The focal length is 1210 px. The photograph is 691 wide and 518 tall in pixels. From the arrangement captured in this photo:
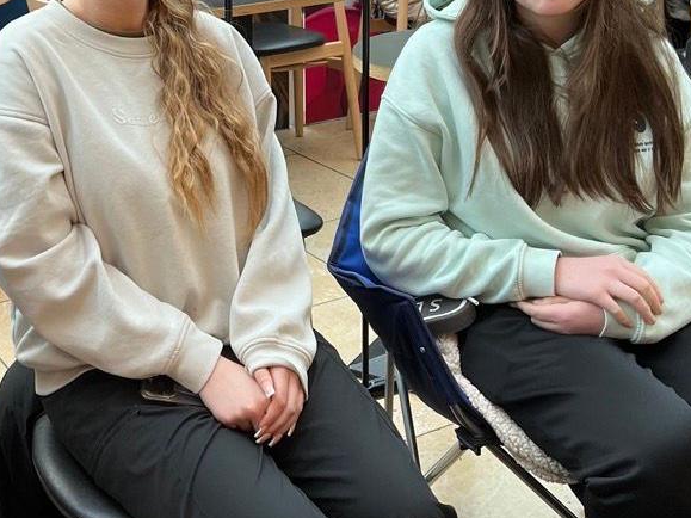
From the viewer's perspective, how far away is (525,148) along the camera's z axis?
6.34 feet

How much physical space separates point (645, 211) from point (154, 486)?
94cm

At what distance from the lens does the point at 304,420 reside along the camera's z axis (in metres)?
1.71

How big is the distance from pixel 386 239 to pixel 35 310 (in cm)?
57

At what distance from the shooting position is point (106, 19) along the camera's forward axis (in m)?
1.73

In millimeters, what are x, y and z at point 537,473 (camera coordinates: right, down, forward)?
(283, 318, 1856)

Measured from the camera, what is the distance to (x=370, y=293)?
189 centimetres

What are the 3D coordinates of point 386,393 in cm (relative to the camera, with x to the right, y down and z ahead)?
(8, 28, 260)

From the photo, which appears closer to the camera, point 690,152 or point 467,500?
point 690,152

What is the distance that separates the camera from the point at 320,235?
13.3 ft

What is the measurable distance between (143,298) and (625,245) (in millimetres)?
816

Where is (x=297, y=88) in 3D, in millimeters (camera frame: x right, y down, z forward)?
(-196, -700, 4960)

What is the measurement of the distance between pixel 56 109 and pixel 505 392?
2.57 ft

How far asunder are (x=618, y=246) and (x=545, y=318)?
215 mm

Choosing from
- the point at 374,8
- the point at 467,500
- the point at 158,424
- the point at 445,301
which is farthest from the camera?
the point at 374,8

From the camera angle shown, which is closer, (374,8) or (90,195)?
(90,195)

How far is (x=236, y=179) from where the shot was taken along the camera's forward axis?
1.80 m

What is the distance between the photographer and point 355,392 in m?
1.78

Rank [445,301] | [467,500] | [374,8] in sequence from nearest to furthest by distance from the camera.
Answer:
[445,301] < [467,500] < [374,8]

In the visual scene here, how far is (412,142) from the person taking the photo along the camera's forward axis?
1925 millimetres

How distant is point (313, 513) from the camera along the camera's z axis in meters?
1.55

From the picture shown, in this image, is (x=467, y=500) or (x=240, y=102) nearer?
(x=240, y=102)

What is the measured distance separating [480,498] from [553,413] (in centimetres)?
84
